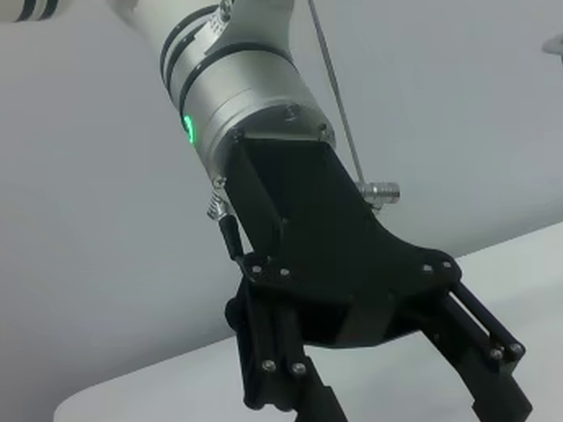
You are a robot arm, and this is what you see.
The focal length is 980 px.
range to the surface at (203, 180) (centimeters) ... 80.5
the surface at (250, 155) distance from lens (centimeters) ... 44.6
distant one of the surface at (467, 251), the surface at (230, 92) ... surface at (467, 251)
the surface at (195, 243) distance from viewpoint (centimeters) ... 81.6
